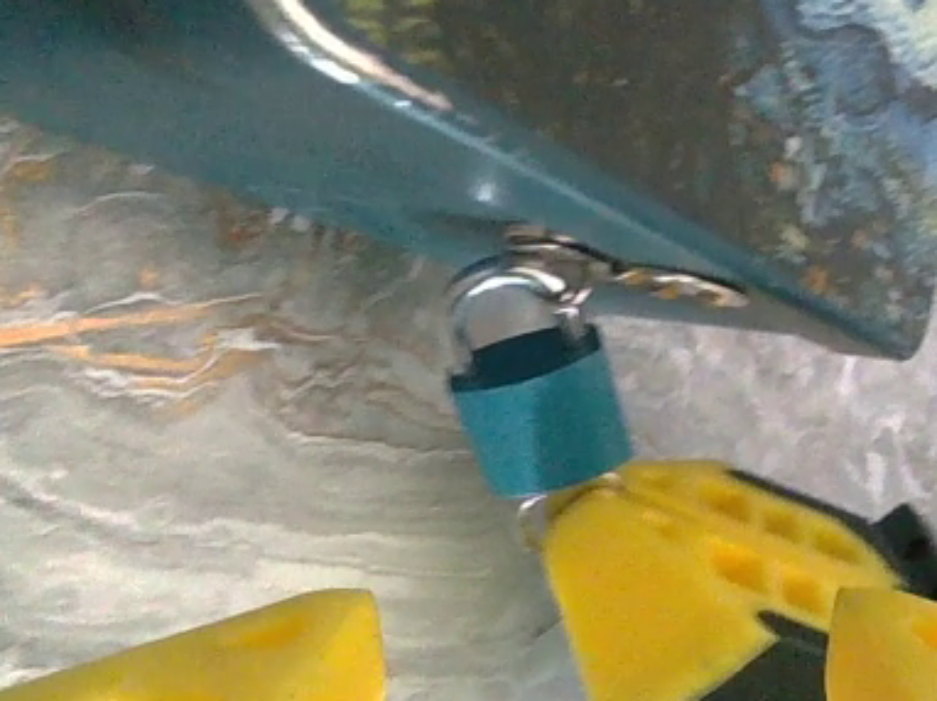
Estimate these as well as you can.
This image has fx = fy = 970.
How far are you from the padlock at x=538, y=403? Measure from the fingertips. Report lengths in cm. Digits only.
4.7
